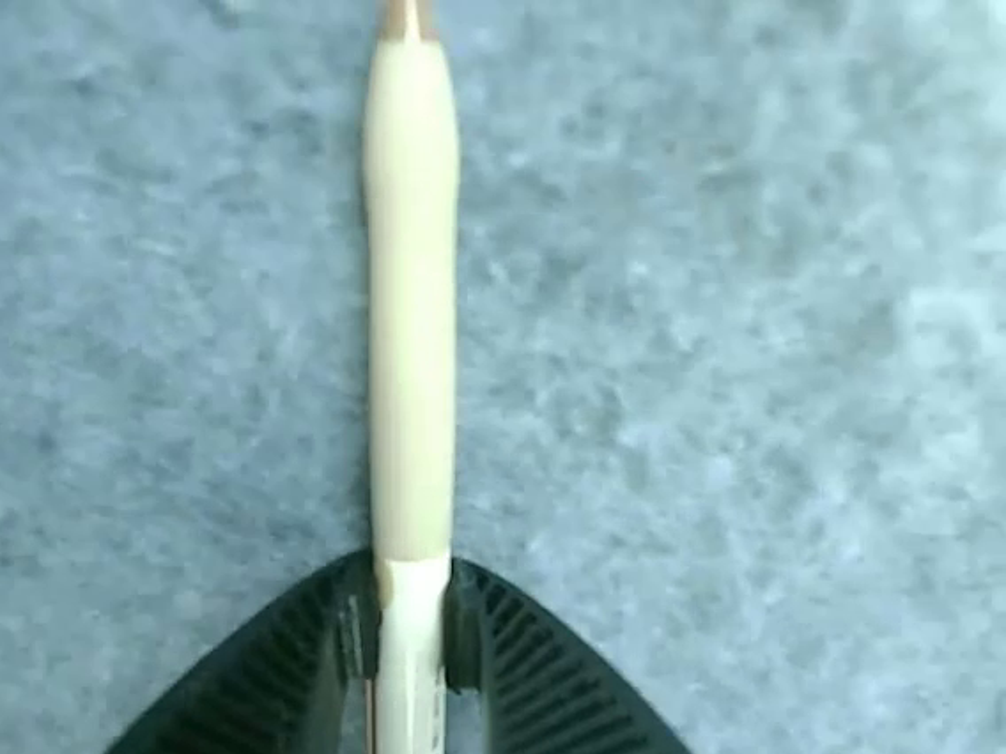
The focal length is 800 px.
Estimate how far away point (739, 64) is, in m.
0.09
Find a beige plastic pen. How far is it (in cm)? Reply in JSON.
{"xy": [410, 110], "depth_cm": 8.8}
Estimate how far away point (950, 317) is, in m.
0.10
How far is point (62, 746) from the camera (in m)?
0.14
